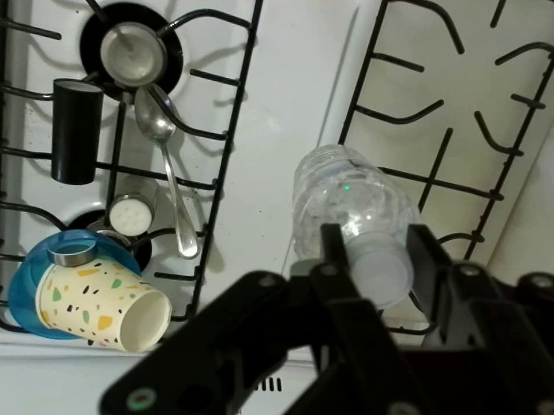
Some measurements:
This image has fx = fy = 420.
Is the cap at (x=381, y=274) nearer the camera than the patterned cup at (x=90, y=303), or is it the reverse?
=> cap
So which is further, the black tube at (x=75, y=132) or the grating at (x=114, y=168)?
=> grating
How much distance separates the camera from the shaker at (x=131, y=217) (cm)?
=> 42.5
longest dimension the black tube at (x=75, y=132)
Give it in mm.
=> 99
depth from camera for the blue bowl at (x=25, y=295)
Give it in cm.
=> 42.2
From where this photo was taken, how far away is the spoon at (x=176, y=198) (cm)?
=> 46.2
